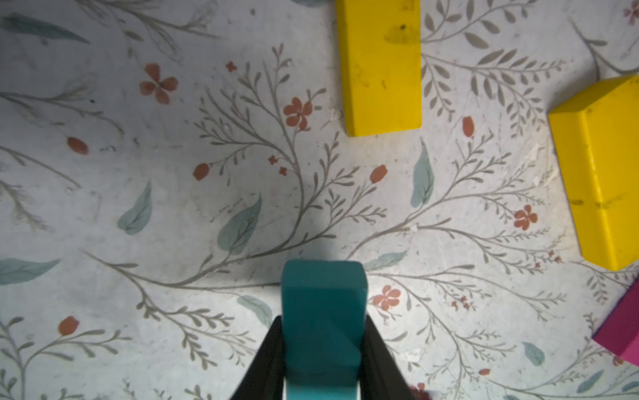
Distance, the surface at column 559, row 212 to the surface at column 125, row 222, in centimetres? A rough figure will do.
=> Estimated: 22 centimetres.
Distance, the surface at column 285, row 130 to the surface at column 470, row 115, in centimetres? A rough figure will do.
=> Estimated: 9 centimetres.
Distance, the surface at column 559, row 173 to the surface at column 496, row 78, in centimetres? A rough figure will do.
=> Estimated: 6 centimetres.
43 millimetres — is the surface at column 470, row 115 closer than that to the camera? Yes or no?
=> no
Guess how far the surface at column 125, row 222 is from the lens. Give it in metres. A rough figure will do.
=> About 0.10 metres.
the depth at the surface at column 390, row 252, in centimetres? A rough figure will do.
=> Roughly 12 centimetres.
